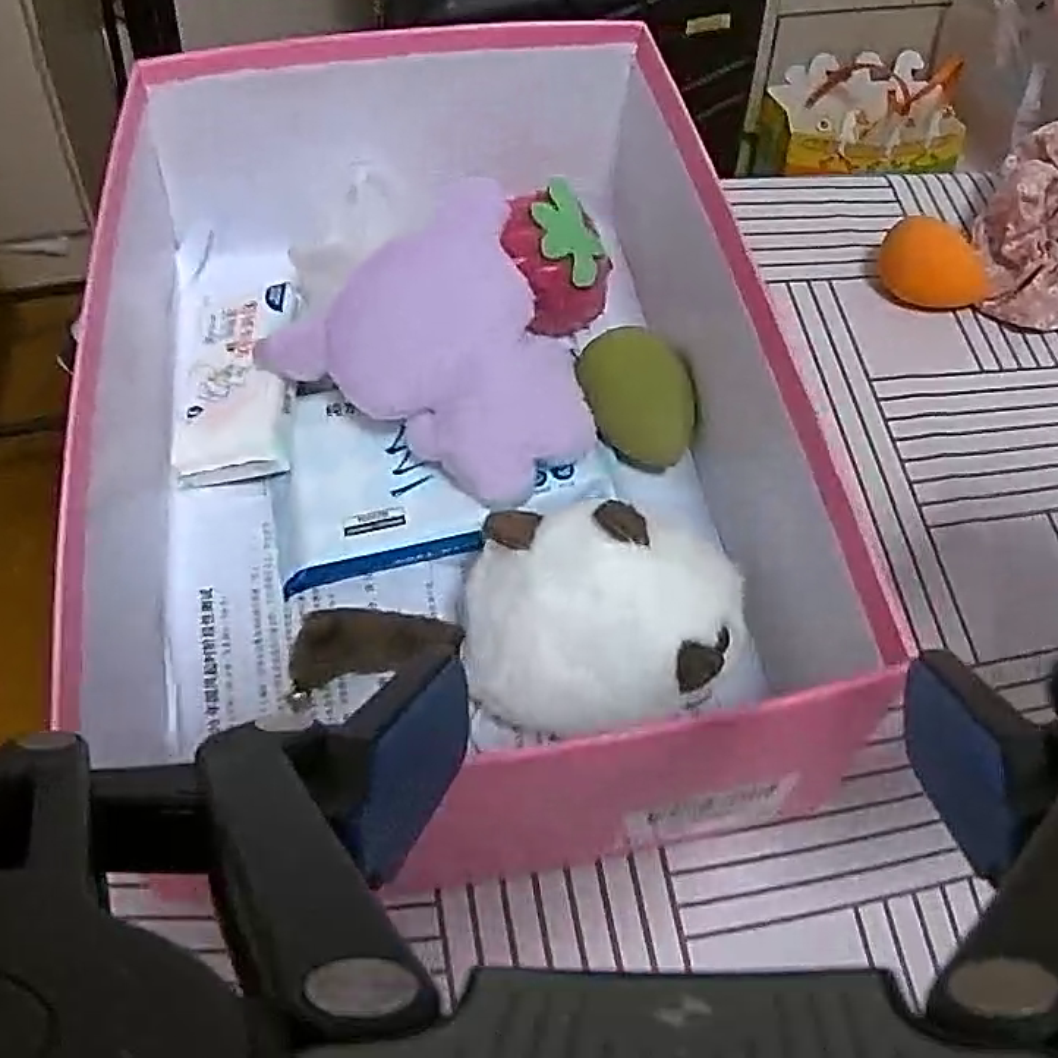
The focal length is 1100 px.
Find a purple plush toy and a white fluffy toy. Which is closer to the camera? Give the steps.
Purple plush toy: pixel (425, 334), depth ≈ 36.0 cm
White fluffy toy: pixel (595, 613), depth ≈ 29.8 cm
Comparison: 29.8 < 36.0
Closer: white fluffy toy
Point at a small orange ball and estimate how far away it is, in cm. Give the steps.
Pixel: (929, 263)
Edges: (933, 219), (933, 308)
Span in pixels = 308 − 219 = 89 px
Real span ≈ 4.0 cm
Distance from the camera = focal length × real span ÷ span in pixels = 1100 × 4.0 ÷ 89 = 49.4 cm
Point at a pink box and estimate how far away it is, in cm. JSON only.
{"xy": [229, 144], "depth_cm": 40.3}
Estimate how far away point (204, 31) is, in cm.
99.2
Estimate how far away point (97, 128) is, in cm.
119.7
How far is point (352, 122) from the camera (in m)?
0.412
